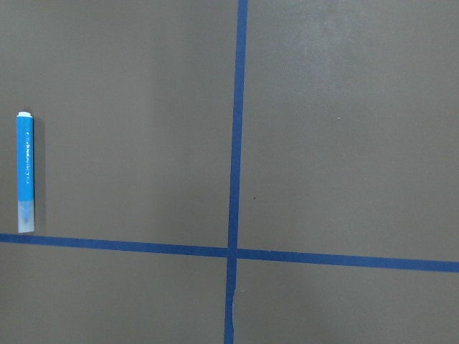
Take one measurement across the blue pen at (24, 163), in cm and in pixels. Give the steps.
Real span ~ 13.3 cm
Endpoints: (24, 112), (25, 231)
Apparent span = sqrt((25 - 24)**2 + (231 - 112)**2) = 119 px
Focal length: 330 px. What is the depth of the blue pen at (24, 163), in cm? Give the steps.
Distance = focal length * real span / apparent span = 330 * 13.3 / 119 = 36.9 cm
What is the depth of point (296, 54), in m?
0.334
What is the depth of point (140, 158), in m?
0.356
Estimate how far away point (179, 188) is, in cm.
34.9
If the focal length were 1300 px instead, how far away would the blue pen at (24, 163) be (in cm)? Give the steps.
Distance = focal length * real span / apparent span = 1300 * 13.3 / 119 = 145.3 cm
